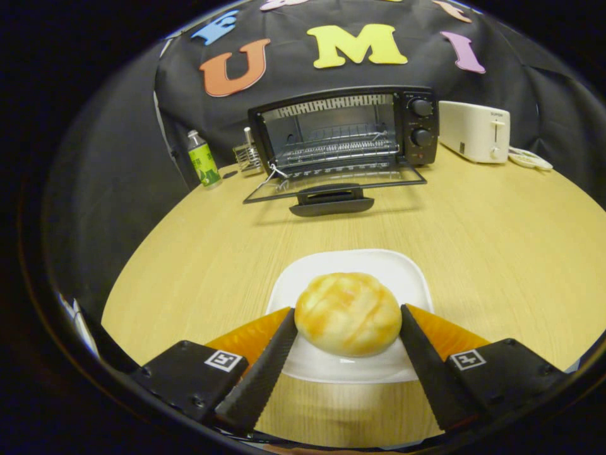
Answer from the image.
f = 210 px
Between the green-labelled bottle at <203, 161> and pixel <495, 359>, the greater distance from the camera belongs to the green-labelled bottle at <203, 161>.
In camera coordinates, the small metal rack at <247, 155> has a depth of 49.2 cm.
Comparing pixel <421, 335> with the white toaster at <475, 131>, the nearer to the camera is pixel <421, 335>.
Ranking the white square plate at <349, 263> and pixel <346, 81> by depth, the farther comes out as pixel <346, 81>.
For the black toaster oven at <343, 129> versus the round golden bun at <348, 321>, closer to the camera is the round golden bun.
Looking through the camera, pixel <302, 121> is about 50.1 cm away.
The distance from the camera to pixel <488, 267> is 13.5 cm.
